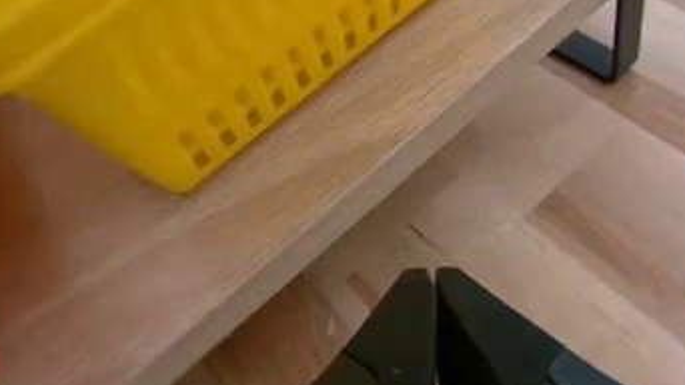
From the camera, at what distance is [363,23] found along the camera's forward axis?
149 mm

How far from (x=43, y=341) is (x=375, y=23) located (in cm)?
10.2

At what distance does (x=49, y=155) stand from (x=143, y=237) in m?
0.04

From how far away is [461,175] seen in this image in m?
0.19

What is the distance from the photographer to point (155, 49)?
0.11 m

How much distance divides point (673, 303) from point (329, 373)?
0.11m

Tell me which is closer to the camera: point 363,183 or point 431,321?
point 431,321

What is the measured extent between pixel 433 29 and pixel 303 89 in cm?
3.7

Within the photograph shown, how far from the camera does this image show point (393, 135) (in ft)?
0.49

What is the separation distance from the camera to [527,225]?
17.2 cm

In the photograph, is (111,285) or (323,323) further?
(323,323)

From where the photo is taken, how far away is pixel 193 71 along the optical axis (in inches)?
4.80

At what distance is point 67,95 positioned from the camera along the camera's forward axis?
105 mm

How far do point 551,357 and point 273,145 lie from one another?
0.311 feet

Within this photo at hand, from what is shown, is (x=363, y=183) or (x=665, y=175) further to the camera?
(x=665, y=175)

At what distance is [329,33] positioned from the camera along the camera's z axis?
143 millimetres

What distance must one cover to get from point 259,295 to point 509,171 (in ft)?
0.27

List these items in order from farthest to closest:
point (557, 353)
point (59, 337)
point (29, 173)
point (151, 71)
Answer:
point (29, 173), point (59, 337), point (151, 71), point (557, 353)

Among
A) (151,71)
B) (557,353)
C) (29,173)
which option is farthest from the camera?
(29,173)

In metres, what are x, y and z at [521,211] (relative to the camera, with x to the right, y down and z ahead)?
(0.049, 0.005, 0.175)

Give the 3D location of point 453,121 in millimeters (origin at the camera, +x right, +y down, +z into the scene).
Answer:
(26, -17, 152)

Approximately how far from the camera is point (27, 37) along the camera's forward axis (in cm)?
9.3

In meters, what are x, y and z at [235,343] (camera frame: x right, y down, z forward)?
(-0.028, 0.041, 0.177)
